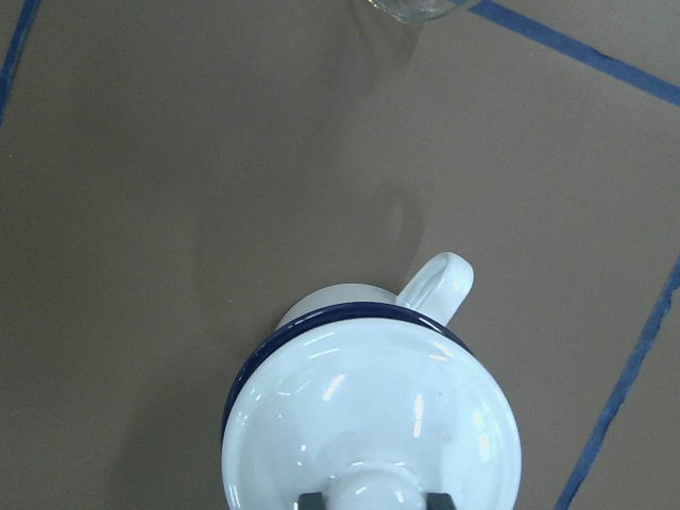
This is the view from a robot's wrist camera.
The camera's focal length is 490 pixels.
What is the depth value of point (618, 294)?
Approx. 28.8 cm
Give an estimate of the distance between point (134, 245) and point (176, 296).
Approx. 3.7 cm
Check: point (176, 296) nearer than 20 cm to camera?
No
